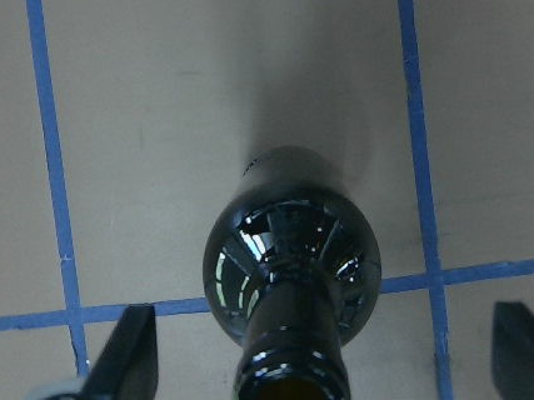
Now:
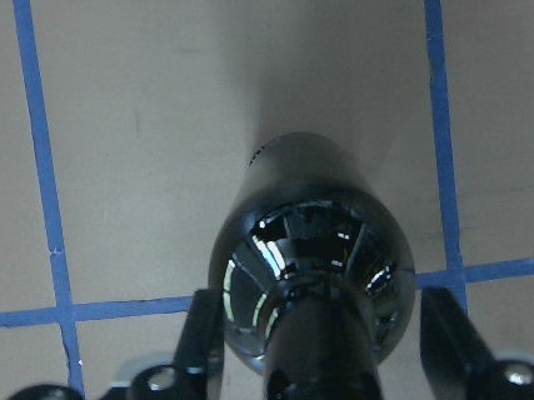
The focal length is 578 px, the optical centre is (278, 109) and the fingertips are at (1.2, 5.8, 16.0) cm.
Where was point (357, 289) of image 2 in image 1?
[328, 273]
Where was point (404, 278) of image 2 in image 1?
[370, 268]
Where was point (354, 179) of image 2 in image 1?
[332, 184]
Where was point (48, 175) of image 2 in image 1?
[59, 188]
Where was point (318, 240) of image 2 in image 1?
[296, 232]
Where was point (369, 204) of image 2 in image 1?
[342, 204]
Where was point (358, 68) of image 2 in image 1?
[342, 87]
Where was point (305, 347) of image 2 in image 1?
[279, 319]
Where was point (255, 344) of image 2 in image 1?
[243, 325]
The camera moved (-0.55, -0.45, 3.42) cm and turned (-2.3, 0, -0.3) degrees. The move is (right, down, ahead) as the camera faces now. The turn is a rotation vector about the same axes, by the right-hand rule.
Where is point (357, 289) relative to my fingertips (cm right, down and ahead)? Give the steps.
Same point in image 1: (328, 273)
Lens distortion: small
Corrected for the turn = (328, 273) rotated by (2.3, 0, 0.3) degrees = (327, 248)
Disparity in y = 248 - 289 = -41 px
Pixels from centre = 248 - 109 = 139 px
Depth = (focal length · move down - pixels from centre · move ahead) / disparity = (578 · (-0.45) - 139 · 3.42) / (-41) = (-260.1 - 475.38) / (-41) = -735.48 / (-41) = 17.9 cm
Right of the camera = (x - centre x) · depth / focal length = (357 - 278) · 17.9 / 578 = 2.4 cm
Down from the camera = (y - centre y) · depth / focal length = (289 - 109) · 17.9 / 578 = 5.6 cm
Offset = (right, down, depth) - fingertips = (2.4, 5.6, 17.9) - (1.2, 5.8, 16.0) = (1.2, -0.2, 1.9) cm
Is that point where the fingertips would close? no
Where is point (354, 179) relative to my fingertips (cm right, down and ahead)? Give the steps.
Same point in image 1: (332, 184)
Lens distortion: small
Corrected for the turn = (332, 184) rotated by (2.3, 0, 0.3) degrees = (331, 161)
Disparity in x = 331 - 354 = -23 px
Pixels from centre = 331 - 278 = 53 px
Depth = (focal length · move right - pixels from centre · move ahead) / disparity = (578 · (-0.55) - 53 · 3.42) / (-23) = (-317.9 - 181.26) / (-23) = -499.16 / (-23) = 21.7 cm
Right of the camera = (x - centre x) · depth / focal length = (354 - 278) · 21.7 / 578 = 2.9 cm
Down from the camera = (y - centre y) · depth / focal length = (179 - 109) · 21.7 / 578 = 2.6 cm
Offset = (right, down, depth) - fingertips = (2.9, 2.6, 21.7) - (1.2, 5.8, 16.0) = (1.7, -3.2, 5.7) cm
Is that point where the fingertips would close? no
